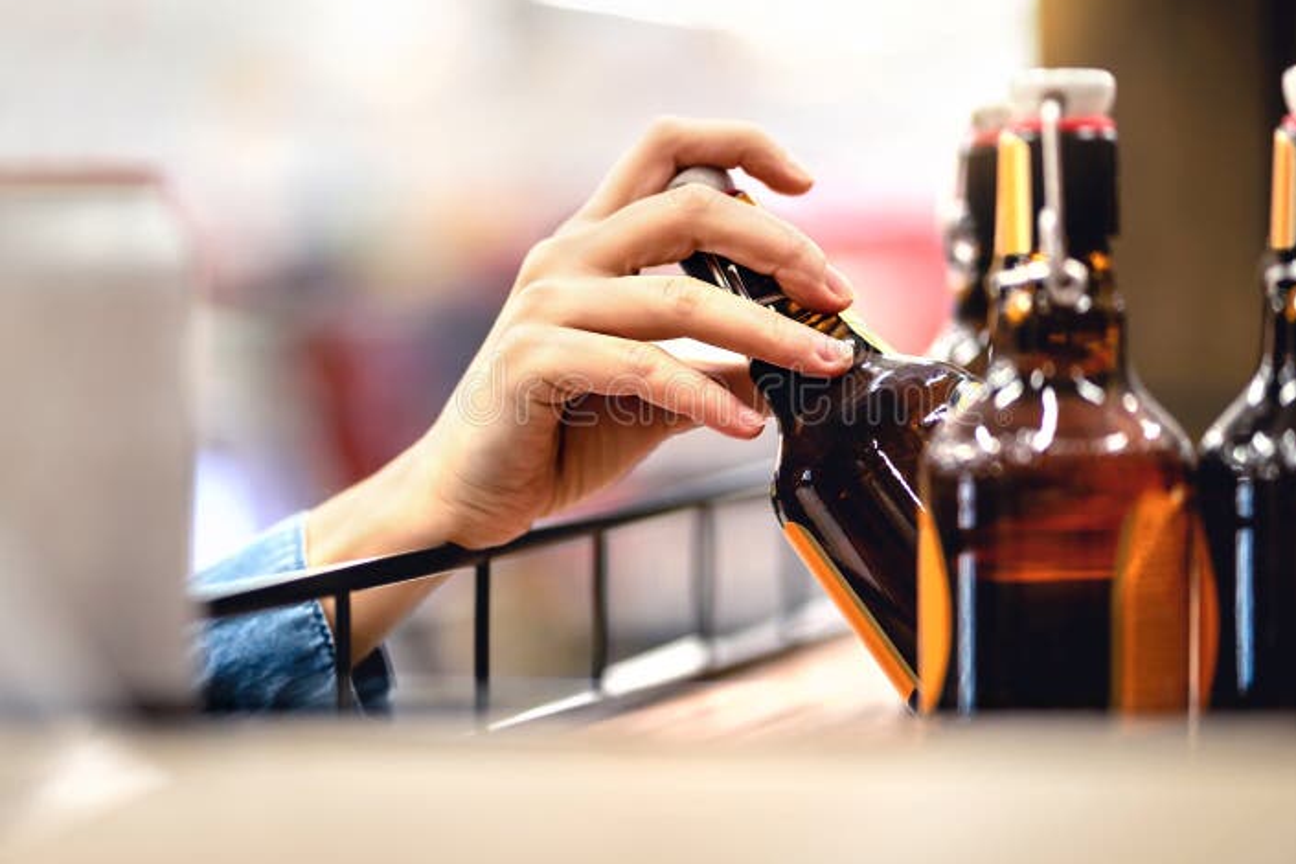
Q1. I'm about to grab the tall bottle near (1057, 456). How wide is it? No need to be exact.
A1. About 7 centimeters.

